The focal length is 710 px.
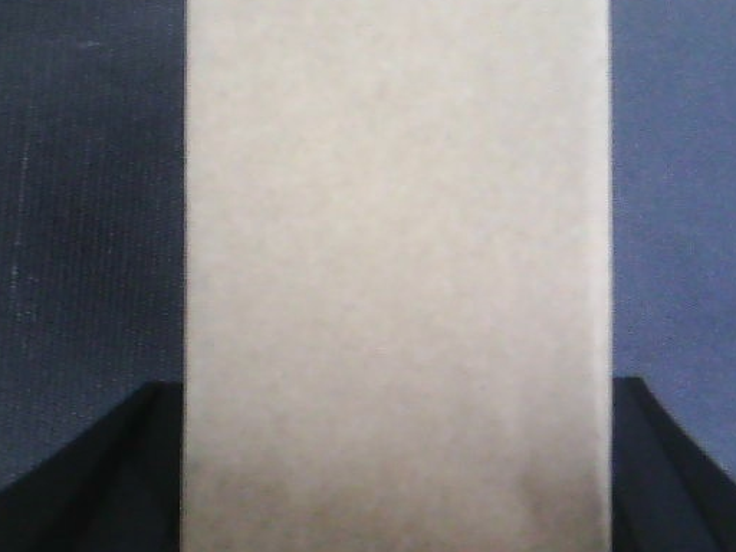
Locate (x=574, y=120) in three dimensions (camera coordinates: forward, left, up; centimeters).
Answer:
(8.0, -2.4, 1.8)

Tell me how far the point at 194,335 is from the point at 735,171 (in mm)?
395

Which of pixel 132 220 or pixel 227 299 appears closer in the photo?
pixel 227 299

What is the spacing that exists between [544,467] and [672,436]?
0.064 ft

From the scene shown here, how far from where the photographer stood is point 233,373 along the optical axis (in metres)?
0.083

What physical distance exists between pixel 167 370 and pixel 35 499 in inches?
7.99

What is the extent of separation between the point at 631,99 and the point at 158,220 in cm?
25.0

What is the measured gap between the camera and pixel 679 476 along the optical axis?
0.080 m

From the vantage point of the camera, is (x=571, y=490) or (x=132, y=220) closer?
(x=571, y=490)

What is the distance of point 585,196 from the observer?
0.080m

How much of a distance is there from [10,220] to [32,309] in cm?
3.3

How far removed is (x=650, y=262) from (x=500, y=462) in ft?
1.053

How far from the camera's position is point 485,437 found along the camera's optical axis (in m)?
0.079

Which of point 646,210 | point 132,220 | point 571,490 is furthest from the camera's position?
point 646,210

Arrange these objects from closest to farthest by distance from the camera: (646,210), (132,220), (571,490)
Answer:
(571,490) → (132,220) → (646,210)

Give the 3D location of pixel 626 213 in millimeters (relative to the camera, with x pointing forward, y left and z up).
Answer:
(364, -133, 32)

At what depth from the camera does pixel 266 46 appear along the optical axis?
0.083 metres

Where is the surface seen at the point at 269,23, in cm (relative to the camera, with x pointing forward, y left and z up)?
(8.3, 1.2, 3.0)

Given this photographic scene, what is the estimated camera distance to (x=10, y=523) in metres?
0.071

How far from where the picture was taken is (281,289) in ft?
0.271

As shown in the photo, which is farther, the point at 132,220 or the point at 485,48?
the point at 132,220

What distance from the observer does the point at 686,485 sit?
79 mm

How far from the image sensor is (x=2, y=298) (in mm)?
255
